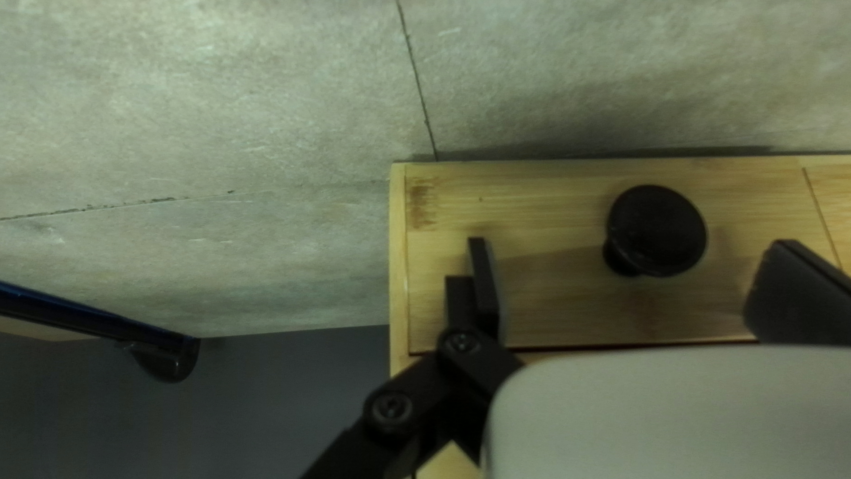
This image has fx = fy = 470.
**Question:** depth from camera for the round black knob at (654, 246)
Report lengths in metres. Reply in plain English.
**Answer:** The depth of the round black knob at (654, 246) is 0.159 m.

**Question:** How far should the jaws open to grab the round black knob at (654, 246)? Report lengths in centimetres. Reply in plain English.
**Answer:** Edge to edge, the round black knob at (654, 246) spans 3.4 cm.

